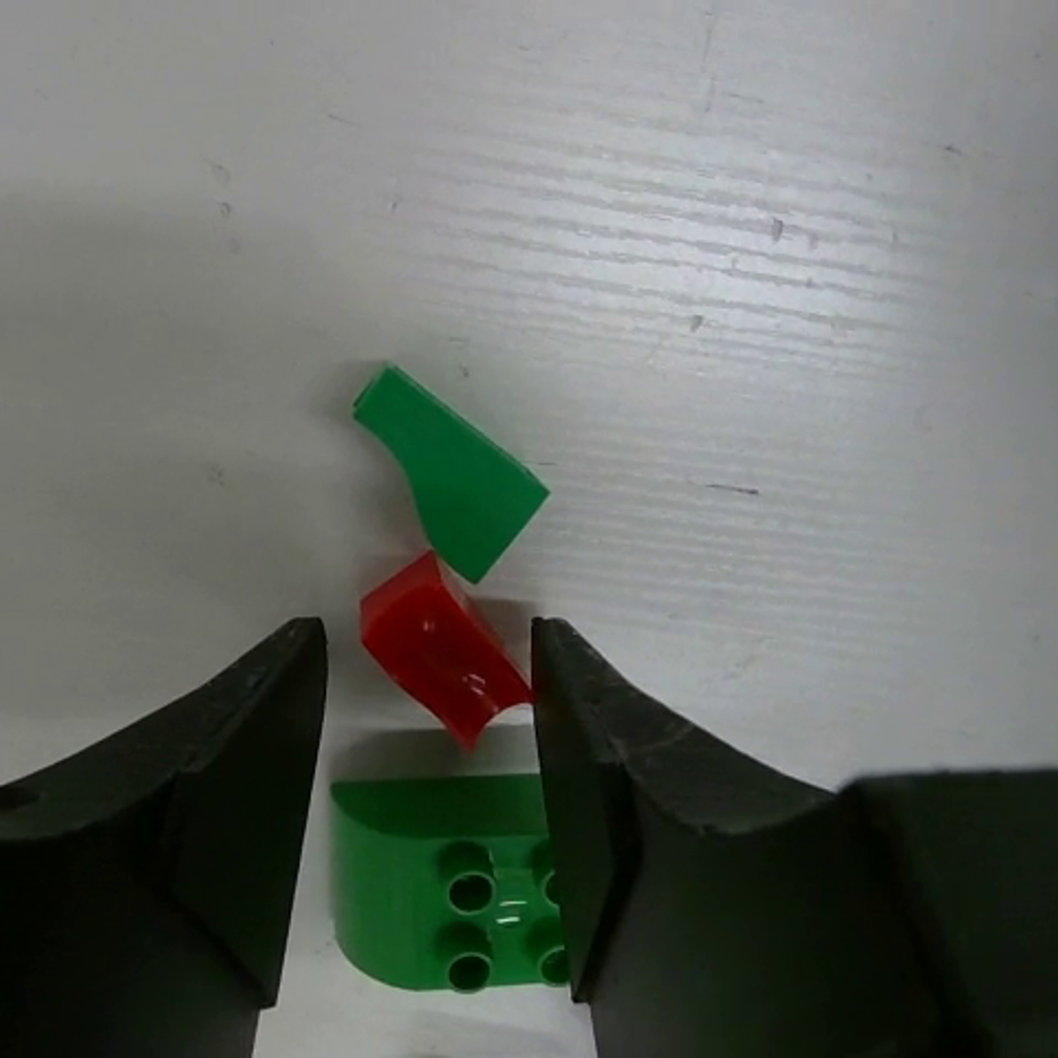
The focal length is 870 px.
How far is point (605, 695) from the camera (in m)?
0.104
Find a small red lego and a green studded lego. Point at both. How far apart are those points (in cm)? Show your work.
Small red lego: pixel (444, 649), depth ~ 13.9 cm
Green studded lego: pixel (446, 904), depth ~ 14.3 cm
Gap across the image ~ 4.3 cm
Depth gap = 14.3 - 13.9 = 0.4 cm
Distance = sqrt(gap across the image**2 + depth gap**2) = sqrt(4.3**2 + 0.4**2) = 4.3 cm
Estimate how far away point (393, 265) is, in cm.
13.6
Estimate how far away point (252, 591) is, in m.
0.147
